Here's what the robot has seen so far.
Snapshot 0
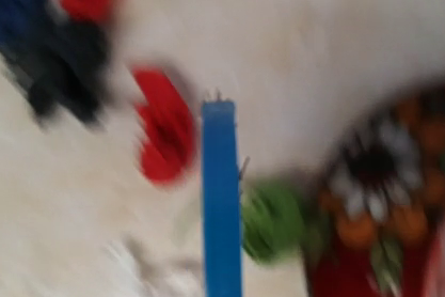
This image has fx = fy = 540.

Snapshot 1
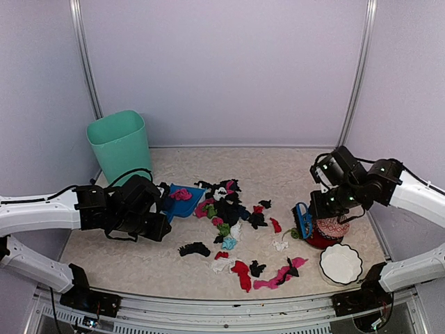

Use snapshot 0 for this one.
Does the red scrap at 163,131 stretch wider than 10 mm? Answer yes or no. yes
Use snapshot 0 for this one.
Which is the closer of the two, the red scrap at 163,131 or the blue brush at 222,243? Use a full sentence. The red scrap at 163,131 and the blue brush at 222,243 differ in depth, and the closer of them is the blue brush.
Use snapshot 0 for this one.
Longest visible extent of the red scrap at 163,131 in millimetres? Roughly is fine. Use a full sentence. The longest side of the red scrap at 163,131 is approximately 55 mm.
